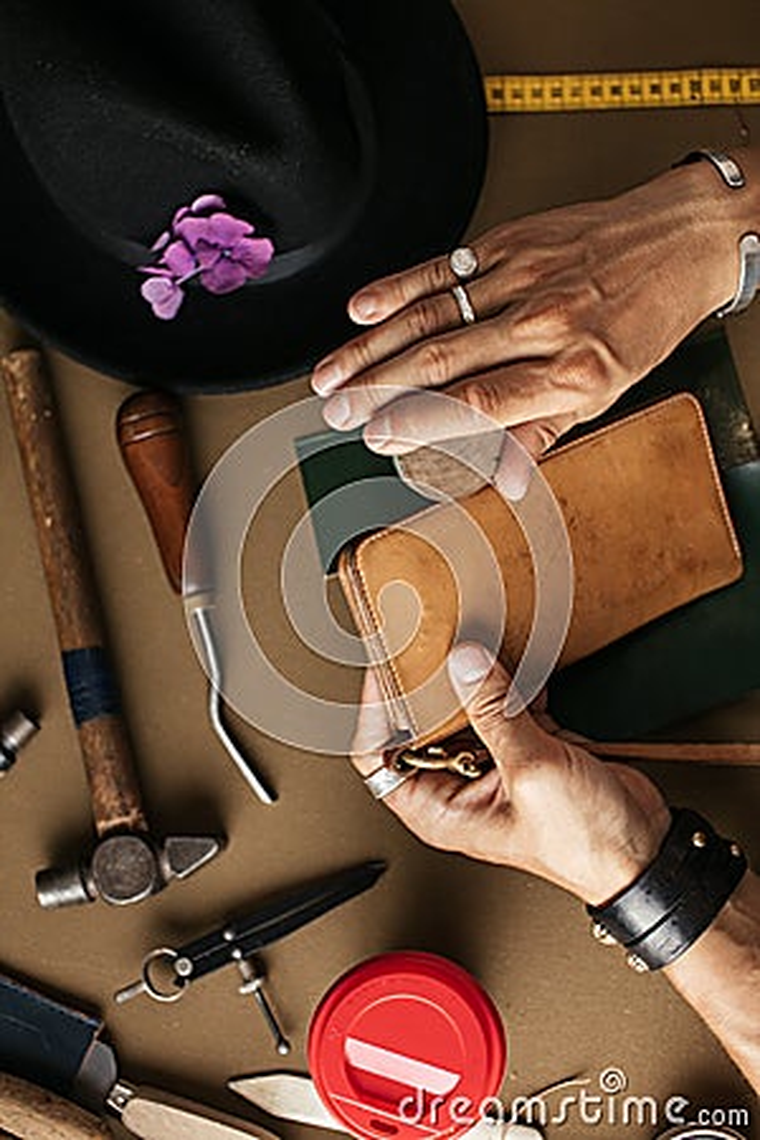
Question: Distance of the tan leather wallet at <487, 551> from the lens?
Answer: Roughly 110.5 cm from the viewpoint.

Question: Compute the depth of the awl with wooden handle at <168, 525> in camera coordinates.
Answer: 116.9 cm.

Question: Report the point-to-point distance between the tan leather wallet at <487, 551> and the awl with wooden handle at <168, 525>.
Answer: 16.8 cm or so.

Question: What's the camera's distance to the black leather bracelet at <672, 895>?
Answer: Depth: 107.9 cm.

